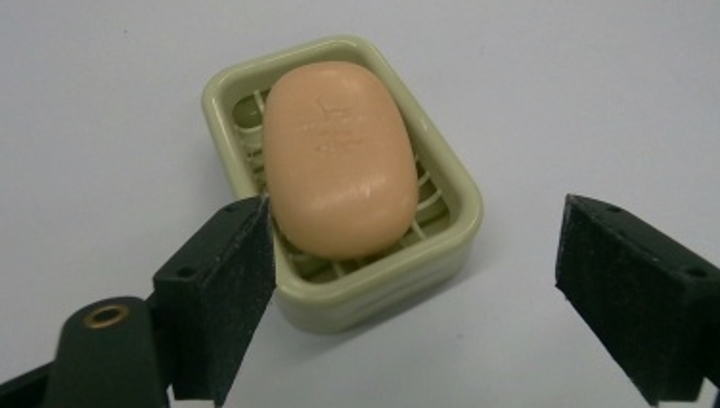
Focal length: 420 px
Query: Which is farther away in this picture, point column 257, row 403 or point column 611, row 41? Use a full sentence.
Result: As for point column 257, row 403 and point column 611, row 41, the farther away is point column 611, row 41.
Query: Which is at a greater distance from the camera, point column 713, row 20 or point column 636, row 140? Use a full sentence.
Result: Between point column 713, row 20 and point column 636, row 140, the greater distance from the camera belongs to point column 713, row 20.
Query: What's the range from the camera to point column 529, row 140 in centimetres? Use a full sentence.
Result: Relative to the camera, point column 529, row 140 sits at a depth of 20.8 cm.
